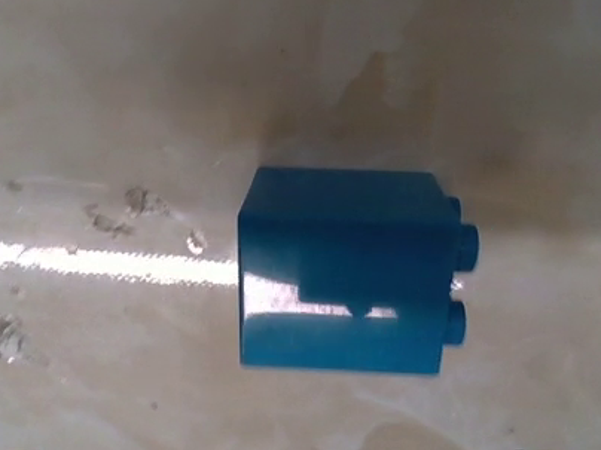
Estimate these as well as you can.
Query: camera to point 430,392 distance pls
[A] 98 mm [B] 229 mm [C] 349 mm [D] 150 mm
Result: D
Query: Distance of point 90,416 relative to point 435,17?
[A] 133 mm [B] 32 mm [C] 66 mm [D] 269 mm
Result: A
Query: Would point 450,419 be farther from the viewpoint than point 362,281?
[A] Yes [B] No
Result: A
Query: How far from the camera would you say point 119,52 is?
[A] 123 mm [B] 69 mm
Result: A
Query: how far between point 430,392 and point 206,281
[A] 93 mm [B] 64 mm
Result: B
